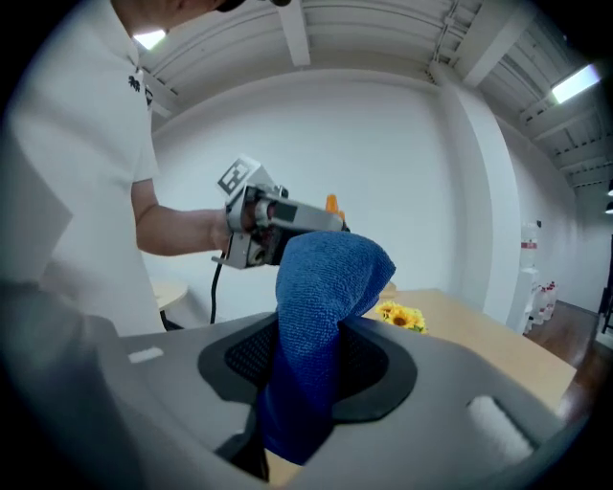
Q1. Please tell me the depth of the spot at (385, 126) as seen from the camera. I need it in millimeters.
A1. 854

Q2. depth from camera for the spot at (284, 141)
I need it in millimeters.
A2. 950

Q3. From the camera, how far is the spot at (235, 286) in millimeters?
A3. 1050

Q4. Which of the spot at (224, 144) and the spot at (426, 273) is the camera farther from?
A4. spot at (224, 144)

